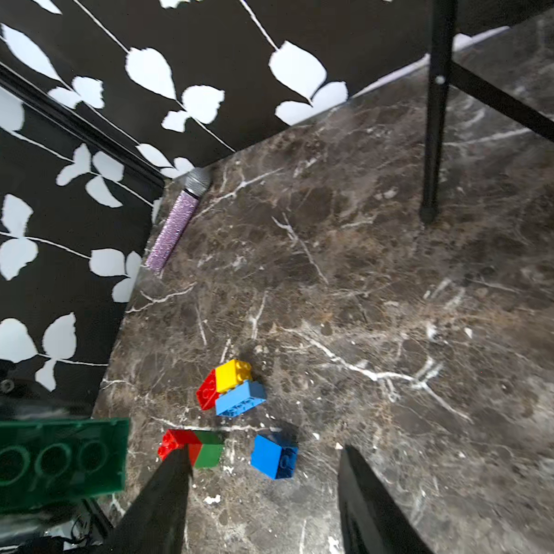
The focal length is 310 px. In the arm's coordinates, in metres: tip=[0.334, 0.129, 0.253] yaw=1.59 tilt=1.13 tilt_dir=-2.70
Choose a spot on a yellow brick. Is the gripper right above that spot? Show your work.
Yellow brick: pixel (232, 372)
Where the gripper would land: (450, 470)
Error right in the picture ≈ -0.231 m
Error up in the picture ≈ 0.105 m
Picture right, in the arm's axes = (cos(yaw), sin(yaw)) = (cos(1.59), sin(1.59)) = (-0.019, 1.000)
Picture up, in the arm's axes = (-sin(yaw), cos(yaw)) = (-1.000, -0.019)
Move = error right × picture right + error up × picture up = -0.231 × (-0.019, 1.000) + 0.105 × (-1.000, -0.019) = (-0.101, -0.233) m
New position = tip + move = (0.334, 0.129) + (-0.101, -0.233) = (0.233, -0.104) m
Length of the move = √((-0.101)² + (-0.233)²) = 0.254 m
Lined up (within 0.02 m)? 0.254 ≥ 0.02, so no
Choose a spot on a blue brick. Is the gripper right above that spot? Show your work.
Blue brick: pixel (244, 397)
Where the gripper would land: (450, 470)
Error right in the picture ≈ -0.207 m
Error up in the picture ≈ 0.073 m
Picture right, in the arm's axes = (cos(yaw), sin(yaw)) = (cos(1.59), sin(1.59)) = (-0.019, 1.000)
Picture up, in the arm's axes = (-sin(yaw), cos(yaw)) = (-1.000, -0.019)
Move = error right × picture right + error up × picture up = -0.207 × (-0.019, 1.000) + 0.073 × (-1.000, -0.019) = (-0.069, -0.208) m
New position = tip + move = (0.334, 0.129) + (-0.069, -0.208) = (0.265, -0.079) m
Length of the move = √((-0.069)² + (-0.208)²) = 0.219 m
Lined up (within 0.02 m)? 0.219 ≥ 0.02, so no
